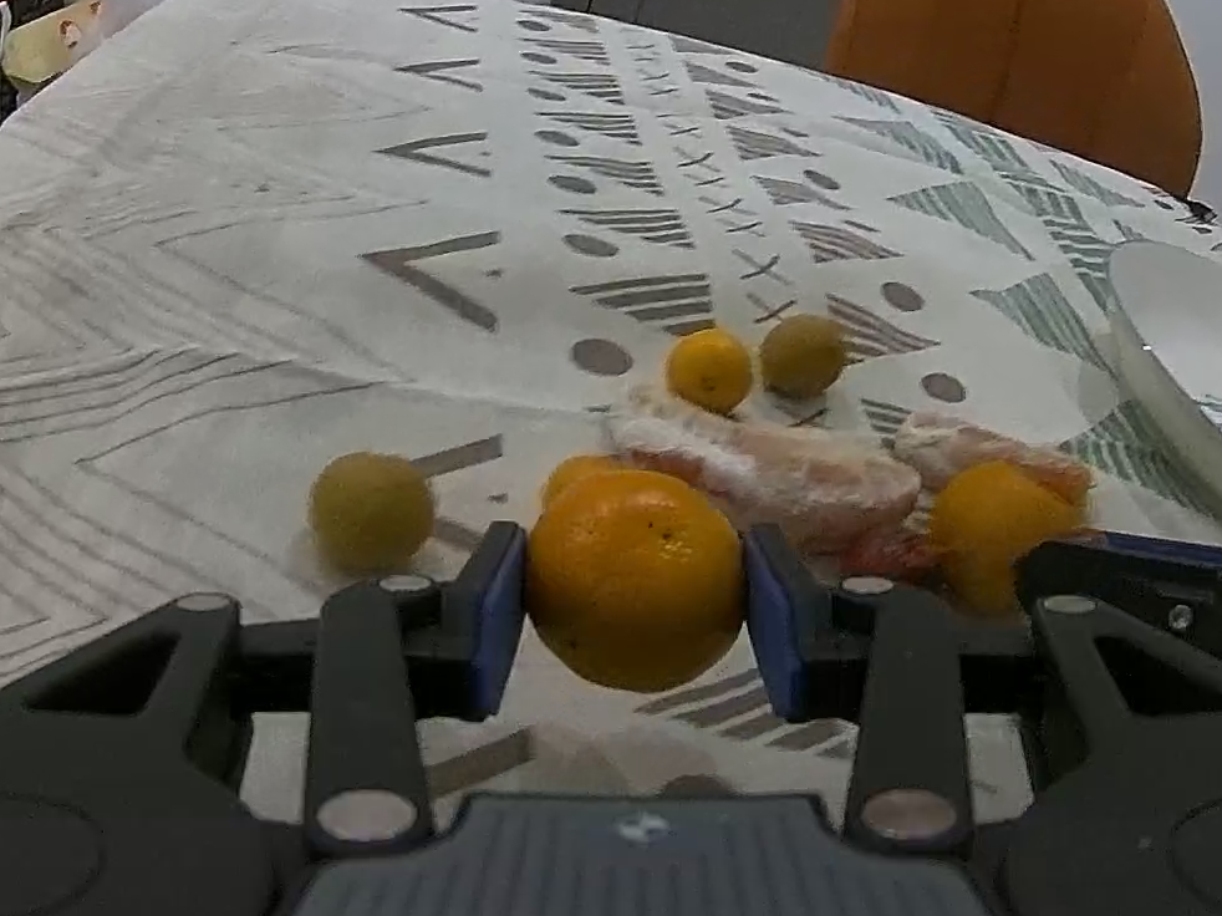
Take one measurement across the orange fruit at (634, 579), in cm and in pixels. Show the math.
Actual size ≈ 3.4 cm
Edge pixels: (634, 471), (634, 690)
Size in the image = 690 - 471 = 219 px
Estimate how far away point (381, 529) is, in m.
0.180
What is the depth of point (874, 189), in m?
0.429
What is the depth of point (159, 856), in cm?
5.0
